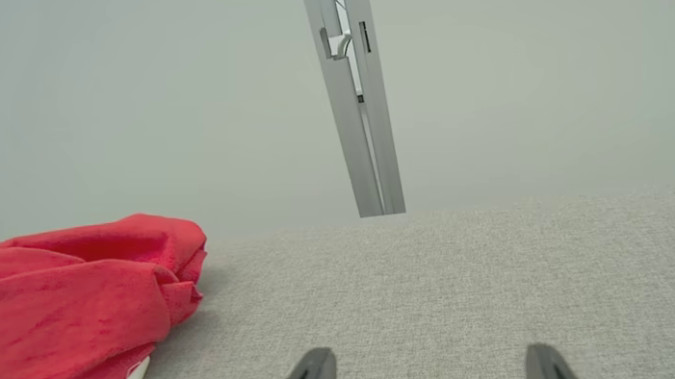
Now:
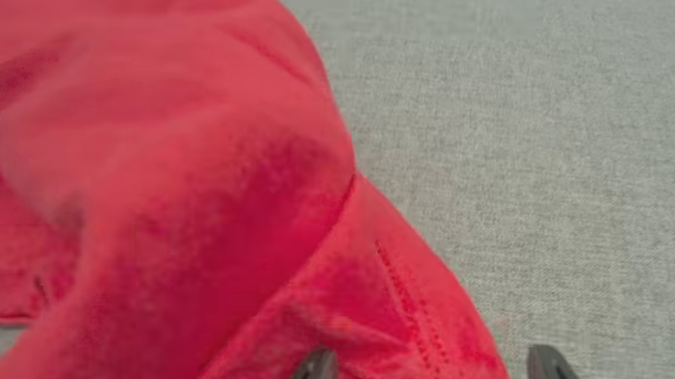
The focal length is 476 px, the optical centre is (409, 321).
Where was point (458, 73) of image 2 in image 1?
[454, 291]
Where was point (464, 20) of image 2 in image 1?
[453, 253]
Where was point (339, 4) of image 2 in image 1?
[369, 258]
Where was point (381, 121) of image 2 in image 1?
[409, 333]
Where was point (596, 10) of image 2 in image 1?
[543, 225]
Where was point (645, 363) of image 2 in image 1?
out of view
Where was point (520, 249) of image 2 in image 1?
out of view
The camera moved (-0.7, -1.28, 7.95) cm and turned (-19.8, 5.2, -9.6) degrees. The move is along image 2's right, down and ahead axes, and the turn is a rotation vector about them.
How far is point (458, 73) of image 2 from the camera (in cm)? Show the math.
Same point in image 1: (454, 291)
Lens distortion: small
Corrected for the turn = (454, 291) rotated by (19.8, -5.2, 9.6) degrees = (432, 122)
Shift in y = 122 - 73 = 49 px
Pixels from centre = 122 - 321 = -199 px
Depth = (focal length × move down - pixels from centre × move ahead) / shift = (476 × (-1.28) - (-199) × 7.95) / 49 = (-609.28 - (-1582.05)) / 49 = 972.77 / 49 = 19.9 cm
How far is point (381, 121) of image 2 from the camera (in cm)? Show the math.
Same point in image 1: (409, 333)
Lens distortion: small
Corrected for the turn = (409, 333) rotated by (19.8, -5.2, 9.6) degrees = (377, 159)
Shift in y = 159 - 121 = 38 px
Pixels from centre = 159 - 321 = -162 px
Depth = (focal length × move down - pixels from centre × move ahead) / shift = (476 × (-1.28) - (-162) × 7.95) / 38 = (-609.28 - (-1287.9)) / 38 = 678.62 / 38 = 17.9 cm
